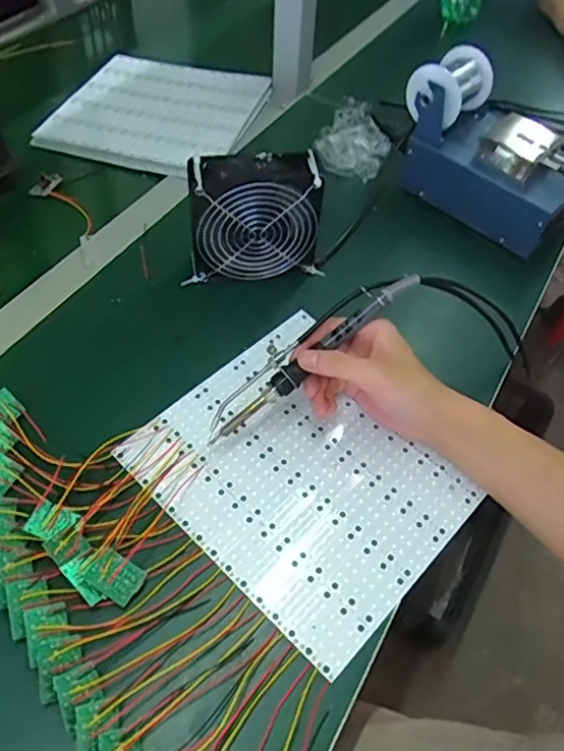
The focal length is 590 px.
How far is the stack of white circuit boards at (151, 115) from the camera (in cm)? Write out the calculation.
Endpoints: (31, 143), (269, 79)
Actual size ≈ 32.1 cm
Size in pixels = √((269 - 31)² + (143 - 79)²) = 246 px
Depth = focal length · actual size / size in pixels = 590 · 32.1 / 246 = 77.0 cm
